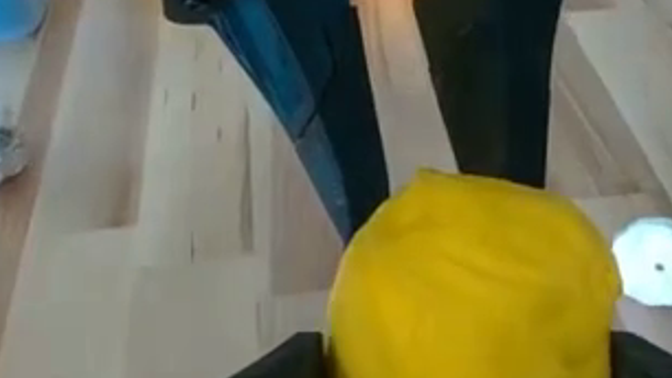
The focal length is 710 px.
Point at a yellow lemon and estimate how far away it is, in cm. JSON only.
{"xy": [477, 284], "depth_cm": 9.2}
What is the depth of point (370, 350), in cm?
9.3
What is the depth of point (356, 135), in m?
0.128
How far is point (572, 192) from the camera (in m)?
0.305
